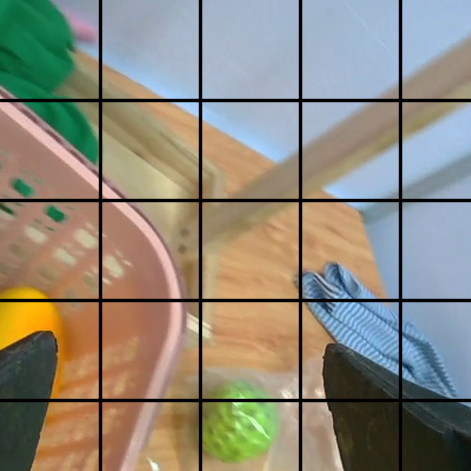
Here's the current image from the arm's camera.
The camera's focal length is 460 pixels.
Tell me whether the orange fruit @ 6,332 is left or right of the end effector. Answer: Left
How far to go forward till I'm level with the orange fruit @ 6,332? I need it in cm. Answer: 6 centimetres
